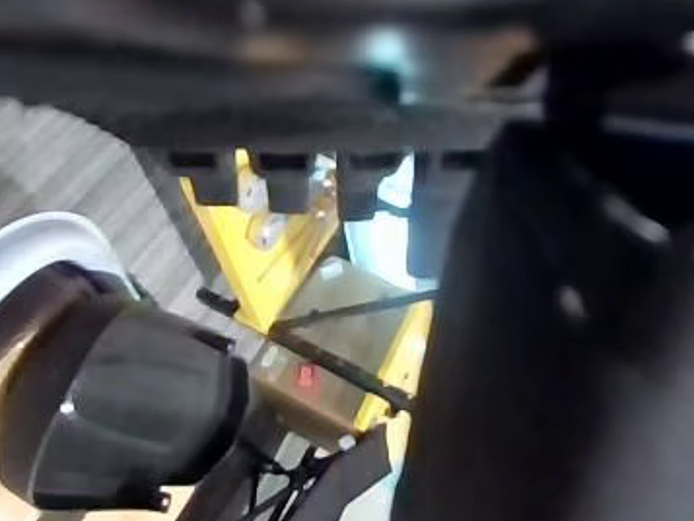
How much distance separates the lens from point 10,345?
0.358m

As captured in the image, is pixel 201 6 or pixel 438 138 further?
pixel 438 138

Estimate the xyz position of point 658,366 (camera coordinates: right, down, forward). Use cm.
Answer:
(2.2, 0.8, 4.2)

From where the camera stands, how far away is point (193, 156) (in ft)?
0.336

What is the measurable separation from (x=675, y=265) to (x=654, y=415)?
0.011m

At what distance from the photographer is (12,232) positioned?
341mm

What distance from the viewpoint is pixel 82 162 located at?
1.023m

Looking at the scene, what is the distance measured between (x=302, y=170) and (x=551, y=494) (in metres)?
0.076

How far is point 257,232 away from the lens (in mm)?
1228

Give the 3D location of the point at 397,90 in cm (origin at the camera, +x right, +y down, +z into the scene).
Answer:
(0.5, -1.5, 5.3)

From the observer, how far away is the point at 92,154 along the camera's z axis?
1.034 metres

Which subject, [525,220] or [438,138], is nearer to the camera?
[525,220]

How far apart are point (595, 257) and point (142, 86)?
42 mm

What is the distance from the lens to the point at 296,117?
0.065 m

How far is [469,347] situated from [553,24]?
2.9 centimetres

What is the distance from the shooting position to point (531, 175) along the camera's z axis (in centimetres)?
5.0

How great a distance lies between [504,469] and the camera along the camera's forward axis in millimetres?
52

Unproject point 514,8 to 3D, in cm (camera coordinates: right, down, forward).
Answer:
(1.3, -1.9, 4.5)

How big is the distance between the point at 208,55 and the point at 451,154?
0.046m

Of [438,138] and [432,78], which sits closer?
[432,78]

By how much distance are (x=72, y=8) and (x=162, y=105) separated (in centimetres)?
1.5
